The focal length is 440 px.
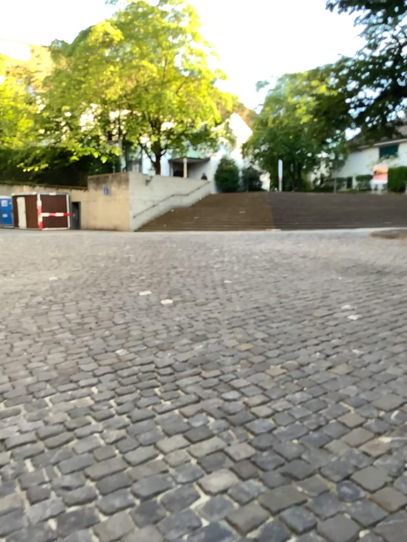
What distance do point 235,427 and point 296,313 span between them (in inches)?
92.9

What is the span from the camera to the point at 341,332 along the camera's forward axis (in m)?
4.00

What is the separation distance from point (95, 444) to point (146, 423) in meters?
0.33

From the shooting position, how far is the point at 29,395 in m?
2.91

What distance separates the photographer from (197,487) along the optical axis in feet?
6.55

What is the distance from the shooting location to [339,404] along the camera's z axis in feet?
8.98

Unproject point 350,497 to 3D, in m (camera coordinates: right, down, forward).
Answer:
(0.63, 1.00, 1.91)

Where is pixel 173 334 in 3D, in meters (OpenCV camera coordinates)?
(-0.26, 0.64, 4.08)

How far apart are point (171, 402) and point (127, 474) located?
75cm

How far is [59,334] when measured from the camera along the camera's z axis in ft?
13.5

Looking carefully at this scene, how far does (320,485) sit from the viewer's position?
2.00 metres

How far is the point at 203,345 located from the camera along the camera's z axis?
12.5 feet

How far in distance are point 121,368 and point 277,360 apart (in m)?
1.20

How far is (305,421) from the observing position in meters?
2.55

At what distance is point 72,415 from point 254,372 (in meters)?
1.30

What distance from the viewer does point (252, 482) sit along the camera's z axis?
2.01 metres

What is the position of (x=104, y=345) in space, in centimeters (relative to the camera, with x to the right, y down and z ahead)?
(-85, 69, 383)
